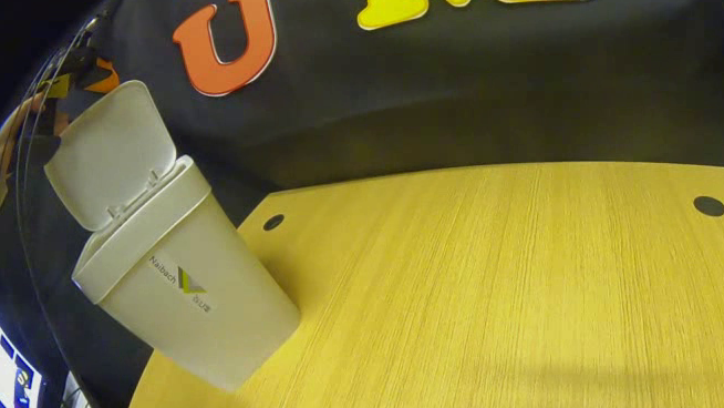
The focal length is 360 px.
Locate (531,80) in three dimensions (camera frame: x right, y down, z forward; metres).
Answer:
(0.235, -0.232, 0.480)

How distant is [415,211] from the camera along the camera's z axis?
595 millimetres

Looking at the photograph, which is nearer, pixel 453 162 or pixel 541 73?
pixel 541 73

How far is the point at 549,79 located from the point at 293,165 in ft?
1.784

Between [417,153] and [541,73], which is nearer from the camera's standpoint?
[541,73]

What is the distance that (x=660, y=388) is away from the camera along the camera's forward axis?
19.0cm

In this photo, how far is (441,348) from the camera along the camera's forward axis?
0.344 metres

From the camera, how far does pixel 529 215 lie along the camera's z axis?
1.564 feet

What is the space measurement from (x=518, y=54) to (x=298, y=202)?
0.569 meters

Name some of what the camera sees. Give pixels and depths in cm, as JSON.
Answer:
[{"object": "wooden table", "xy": [558, 322], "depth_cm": 30.8}]

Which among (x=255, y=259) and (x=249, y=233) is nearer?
(x=255, y=259)

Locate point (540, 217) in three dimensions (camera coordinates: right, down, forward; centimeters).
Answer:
(25.3, 1.6, 46.3)

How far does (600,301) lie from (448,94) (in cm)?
42.8

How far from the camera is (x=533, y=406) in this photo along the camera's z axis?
0.242 m

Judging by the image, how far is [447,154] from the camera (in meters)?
0.643

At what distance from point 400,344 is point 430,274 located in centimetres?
11.9

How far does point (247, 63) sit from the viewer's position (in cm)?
65.4

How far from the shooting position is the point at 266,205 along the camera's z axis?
35.30 inches
